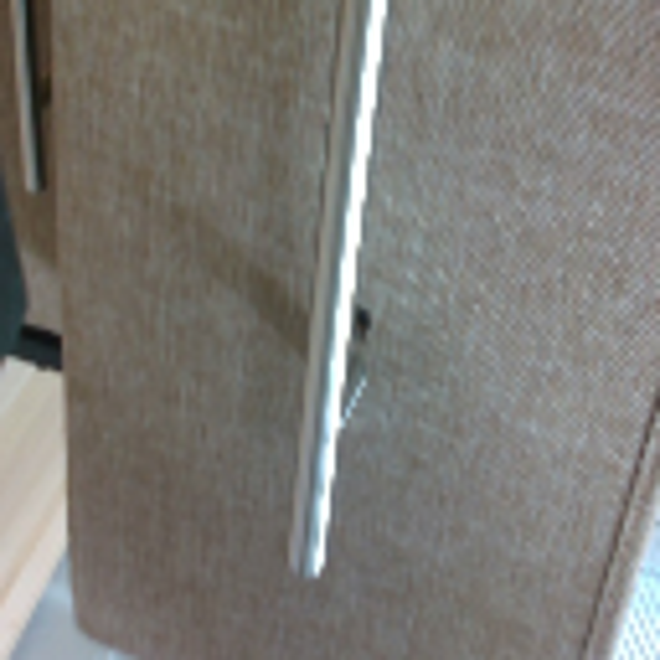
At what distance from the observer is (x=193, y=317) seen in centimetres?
19.9

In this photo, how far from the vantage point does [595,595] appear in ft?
0.66

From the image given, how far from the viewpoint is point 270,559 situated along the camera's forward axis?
225mm

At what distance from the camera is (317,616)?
0.23 meters

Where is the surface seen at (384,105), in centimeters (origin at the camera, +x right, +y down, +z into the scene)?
(1.4, -4.3, 16.5)

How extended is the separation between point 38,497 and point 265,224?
23.38 inches

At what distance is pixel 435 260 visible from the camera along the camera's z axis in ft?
0.58

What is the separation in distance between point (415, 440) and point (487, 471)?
0.02 m

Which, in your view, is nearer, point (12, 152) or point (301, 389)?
point (301, 389)

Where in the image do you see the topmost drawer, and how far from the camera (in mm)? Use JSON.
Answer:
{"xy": [492, 311], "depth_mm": 177}

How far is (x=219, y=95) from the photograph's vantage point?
0.17 meters

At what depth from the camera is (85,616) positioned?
25.5 centimetres

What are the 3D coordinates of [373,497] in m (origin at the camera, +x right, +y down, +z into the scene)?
(0.014, 0.041, 0.207)

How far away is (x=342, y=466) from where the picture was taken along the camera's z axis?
20.6 cm

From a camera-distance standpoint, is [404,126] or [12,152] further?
[12,152]

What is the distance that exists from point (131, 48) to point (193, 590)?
145 millimetres

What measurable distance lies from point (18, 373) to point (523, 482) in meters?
0.54
